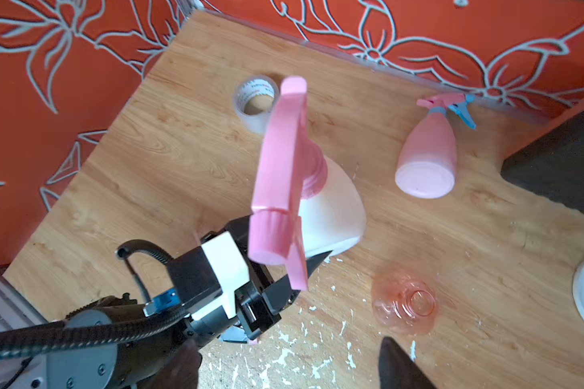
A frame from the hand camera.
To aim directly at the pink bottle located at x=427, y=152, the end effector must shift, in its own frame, down.
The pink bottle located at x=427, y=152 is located 37.5 cm from the end effector's fingertips.
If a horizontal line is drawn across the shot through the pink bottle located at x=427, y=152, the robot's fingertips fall below it.
